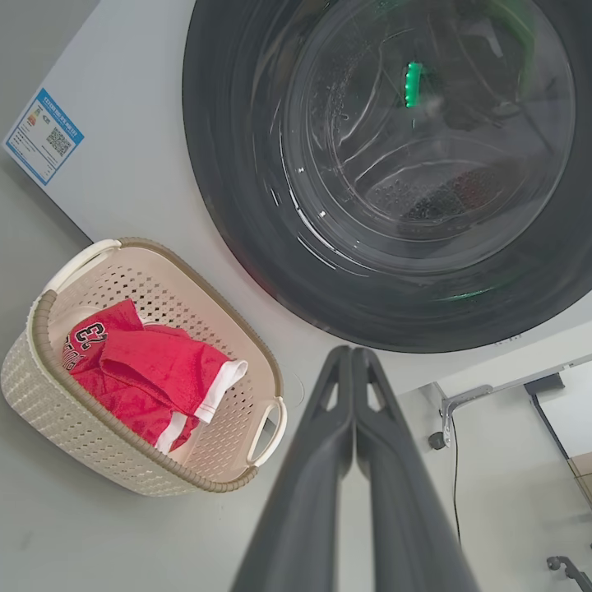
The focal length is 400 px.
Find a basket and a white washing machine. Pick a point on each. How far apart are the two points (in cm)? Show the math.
Basket: at (127, 268), depth ≈ 46.5 cm
White washing machine: at (438, 173), depth ≈ 47.7 cm
Offset across the image ≈ 38.2 cm
Depth offset = 47.7 - 46.5 = 1.2 cm
Distance = sqrt(offset across the image^2 + depth offset^2) = sqrt(38.2^2 + 1.2^2) = 38.2 cm
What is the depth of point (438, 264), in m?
0.50
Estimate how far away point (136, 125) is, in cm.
45.3
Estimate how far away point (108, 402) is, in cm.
39.2
